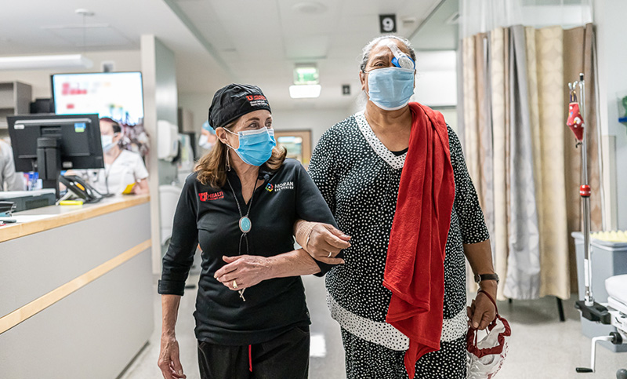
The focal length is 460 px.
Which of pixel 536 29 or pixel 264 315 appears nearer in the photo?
pixel 264 315

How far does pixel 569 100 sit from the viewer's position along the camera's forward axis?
3318 mm

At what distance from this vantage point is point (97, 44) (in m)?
5.59

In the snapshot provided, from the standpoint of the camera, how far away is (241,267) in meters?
1.03

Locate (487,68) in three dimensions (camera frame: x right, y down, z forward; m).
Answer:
(1.34, -0.93, 3.54)

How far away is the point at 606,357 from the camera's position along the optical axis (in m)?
2.76

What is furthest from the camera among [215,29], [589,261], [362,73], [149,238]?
[215,29]

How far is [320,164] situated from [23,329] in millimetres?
1348

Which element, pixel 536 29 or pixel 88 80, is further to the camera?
pixel 88 80

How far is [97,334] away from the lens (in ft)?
7.79

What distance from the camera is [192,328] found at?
136 inches

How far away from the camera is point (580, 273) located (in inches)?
119

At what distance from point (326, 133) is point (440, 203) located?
0.41 metres

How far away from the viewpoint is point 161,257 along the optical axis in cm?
522

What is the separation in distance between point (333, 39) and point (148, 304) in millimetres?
4089

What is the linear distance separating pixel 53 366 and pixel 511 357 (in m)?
2.49

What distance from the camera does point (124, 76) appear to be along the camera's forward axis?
519 centimetres

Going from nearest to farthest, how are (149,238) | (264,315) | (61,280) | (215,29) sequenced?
(264,315), (61,280), (149,238), (215,29)

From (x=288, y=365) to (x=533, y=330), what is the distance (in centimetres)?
264

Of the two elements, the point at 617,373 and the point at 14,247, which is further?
the point at 617,373

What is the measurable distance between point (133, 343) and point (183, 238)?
77.7 inches

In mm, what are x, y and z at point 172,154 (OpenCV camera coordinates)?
(-1689, -421, 5457)

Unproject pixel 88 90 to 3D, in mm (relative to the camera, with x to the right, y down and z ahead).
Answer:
(-2629, -1152, 5332)
